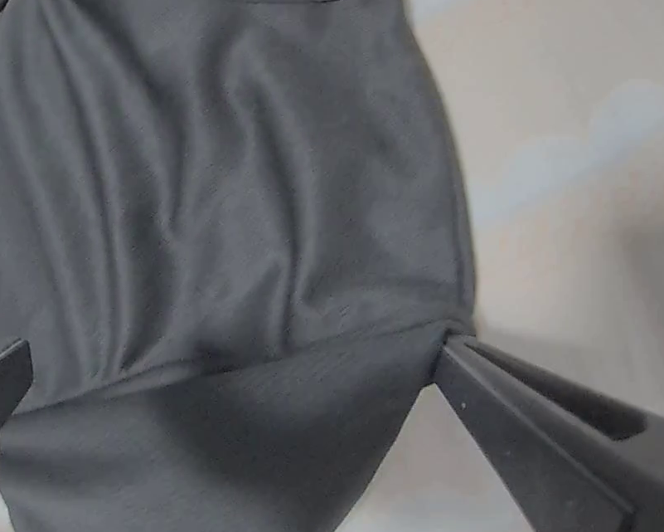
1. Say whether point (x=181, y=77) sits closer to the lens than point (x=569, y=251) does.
No
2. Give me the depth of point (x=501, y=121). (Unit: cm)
12.7 cm
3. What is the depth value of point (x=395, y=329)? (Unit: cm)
11.9 cm
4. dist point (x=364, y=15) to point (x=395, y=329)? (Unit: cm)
11.1 cm
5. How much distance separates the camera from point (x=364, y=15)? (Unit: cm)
14.5 cm
